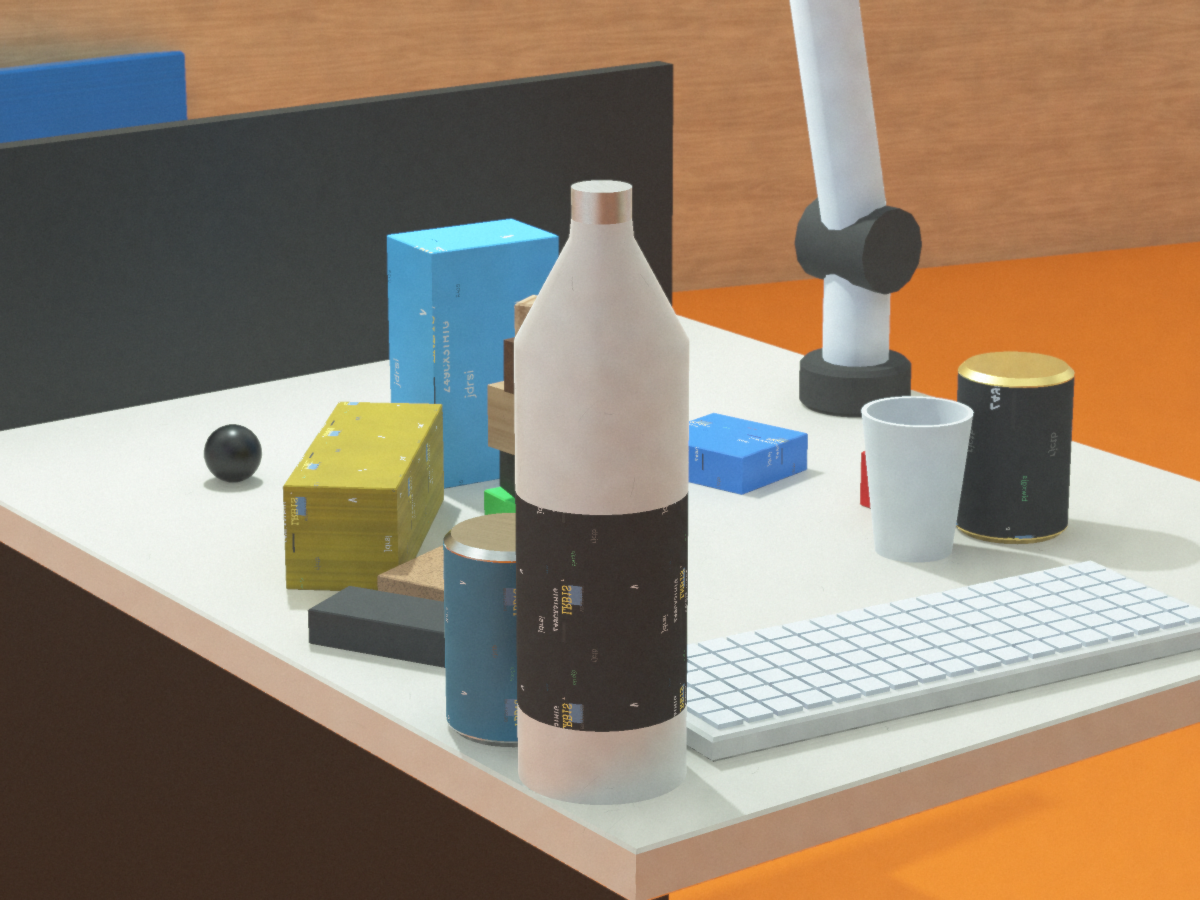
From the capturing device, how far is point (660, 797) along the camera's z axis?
5.115 feet

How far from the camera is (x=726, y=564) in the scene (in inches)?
75.29

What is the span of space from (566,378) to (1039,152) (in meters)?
3.955

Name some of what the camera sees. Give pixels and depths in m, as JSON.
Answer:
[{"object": "keyboard", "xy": [925, 655], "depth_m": 1.708}]

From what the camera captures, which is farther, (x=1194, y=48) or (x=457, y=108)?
(x=1194, y=48)

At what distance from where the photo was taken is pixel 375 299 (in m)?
2.368

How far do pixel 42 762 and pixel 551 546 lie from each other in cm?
88.2

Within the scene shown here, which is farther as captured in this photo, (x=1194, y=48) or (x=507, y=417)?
(x=1194, y=48)

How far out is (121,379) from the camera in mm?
2249

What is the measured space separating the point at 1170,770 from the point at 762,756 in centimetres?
162.5

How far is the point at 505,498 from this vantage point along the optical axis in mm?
1953

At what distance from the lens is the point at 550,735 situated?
1.548m

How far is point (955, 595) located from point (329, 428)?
42.9 centimetres

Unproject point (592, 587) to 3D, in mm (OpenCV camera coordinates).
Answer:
(-4, 68, 1516)

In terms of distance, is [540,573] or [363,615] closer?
[540,573]

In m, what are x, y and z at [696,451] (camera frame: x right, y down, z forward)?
(0.065, 0.001, 2.067)

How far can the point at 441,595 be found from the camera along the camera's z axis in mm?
1809

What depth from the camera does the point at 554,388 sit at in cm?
149.4
